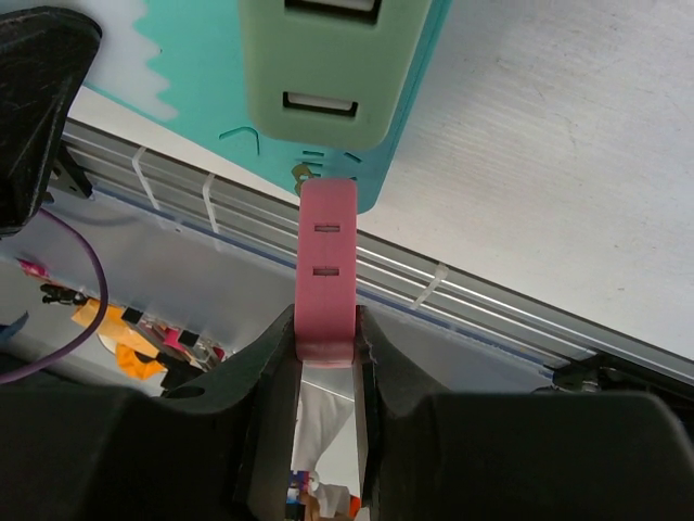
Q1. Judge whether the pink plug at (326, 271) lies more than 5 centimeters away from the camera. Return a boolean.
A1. True

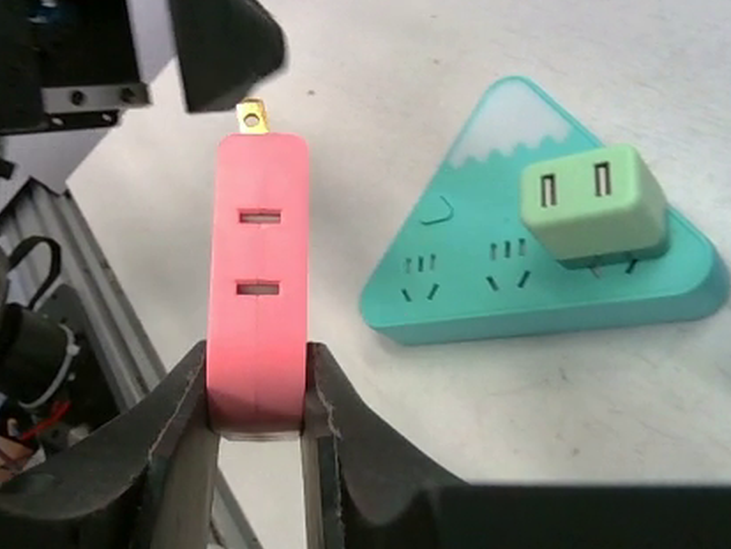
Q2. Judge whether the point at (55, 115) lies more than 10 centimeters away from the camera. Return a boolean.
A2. True

